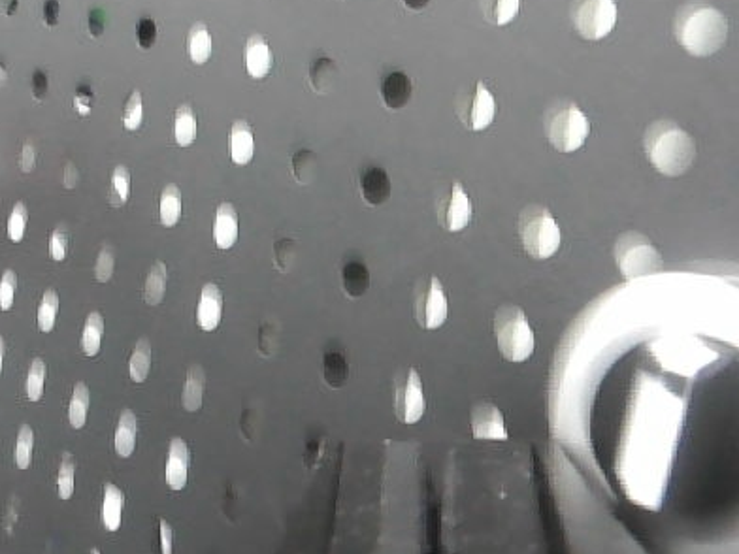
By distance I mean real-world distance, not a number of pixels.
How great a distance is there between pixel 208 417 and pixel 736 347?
107mm

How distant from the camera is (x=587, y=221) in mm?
134

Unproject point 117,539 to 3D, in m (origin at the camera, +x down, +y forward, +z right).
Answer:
(0.057, 0.208, -0.054)

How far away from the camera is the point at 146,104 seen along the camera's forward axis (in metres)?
0.179

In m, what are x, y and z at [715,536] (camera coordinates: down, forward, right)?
(0.034, 0.121, 0.045)

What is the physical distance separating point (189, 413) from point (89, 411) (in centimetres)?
2.5

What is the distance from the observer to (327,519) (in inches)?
3.68

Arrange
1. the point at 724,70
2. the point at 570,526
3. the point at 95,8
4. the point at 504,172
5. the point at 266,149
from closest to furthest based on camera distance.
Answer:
1. the point at 570,526
2. the point at 724,70
3. the point at 504,172
4. the point at 266,149
5. the point at 95,8

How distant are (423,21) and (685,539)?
0.088 meters

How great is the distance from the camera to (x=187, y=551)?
0.644 ft

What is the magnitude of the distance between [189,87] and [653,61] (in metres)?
0.085

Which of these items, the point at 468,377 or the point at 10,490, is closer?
the point at 468,377

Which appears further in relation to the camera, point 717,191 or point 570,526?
point 717,191

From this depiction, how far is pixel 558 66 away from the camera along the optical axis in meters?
0.136

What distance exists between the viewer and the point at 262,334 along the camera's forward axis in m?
0.169

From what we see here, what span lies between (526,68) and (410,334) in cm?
4.5

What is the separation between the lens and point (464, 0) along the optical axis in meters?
0.144

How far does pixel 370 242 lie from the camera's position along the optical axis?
0.155 meters

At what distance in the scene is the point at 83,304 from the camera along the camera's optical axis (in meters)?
0.193

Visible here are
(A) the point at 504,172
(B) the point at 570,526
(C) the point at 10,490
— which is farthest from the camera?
(C) the point at 10,490

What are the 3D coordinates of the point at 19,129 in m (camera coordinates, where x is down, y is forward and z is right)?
(-0.032, 0.206, -0.074)

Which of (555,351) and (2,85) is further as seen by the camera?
(2,85)

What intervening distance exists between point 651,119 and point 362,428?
7.5 cm
